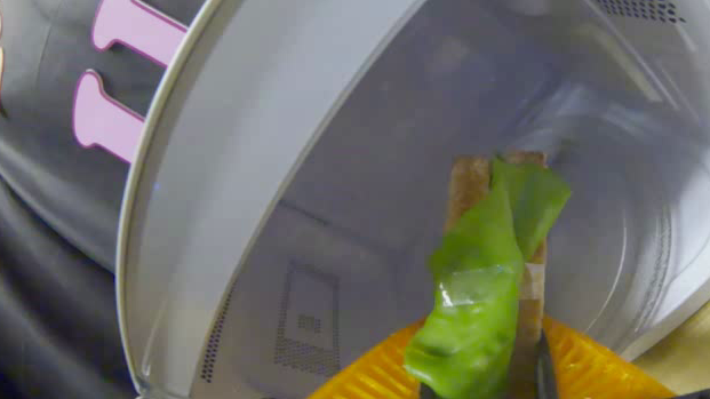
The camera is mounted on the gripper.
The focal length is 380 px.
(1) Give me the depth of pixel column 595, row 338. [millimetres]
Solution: That's 156 mm.
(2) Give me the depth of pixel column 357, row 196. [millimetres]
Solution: That's 390 mm.
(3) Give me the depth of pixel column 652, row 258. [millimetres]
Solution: That's 142 mm.
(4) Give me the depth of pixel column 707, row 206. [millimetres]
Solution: That's 121 mm.
